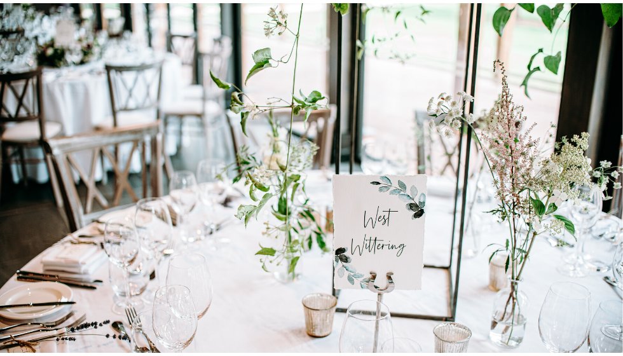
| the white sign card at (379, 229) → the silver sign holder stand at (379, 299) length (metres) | 0.11 |
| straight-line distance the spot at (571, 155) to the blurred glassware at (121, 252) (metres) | 0.78 |
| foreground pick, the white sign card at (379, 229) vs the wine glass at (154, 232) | white sign card |
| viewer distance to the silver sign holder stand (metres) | 1.31 |
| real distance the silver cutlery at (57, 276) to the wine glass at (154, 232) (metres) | 0.20 |
